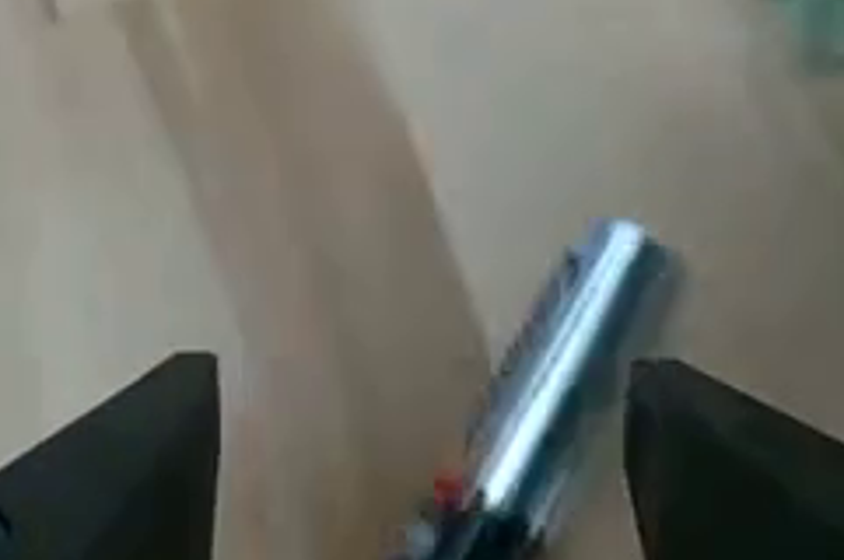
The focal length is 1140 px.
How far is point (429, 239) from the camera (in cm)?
14.1
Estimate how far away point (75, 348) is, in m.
0.134
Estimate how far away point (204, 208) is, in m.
0.141
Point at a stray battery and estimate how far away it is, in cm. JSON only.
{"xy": [481, 530], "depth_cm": 12.5}
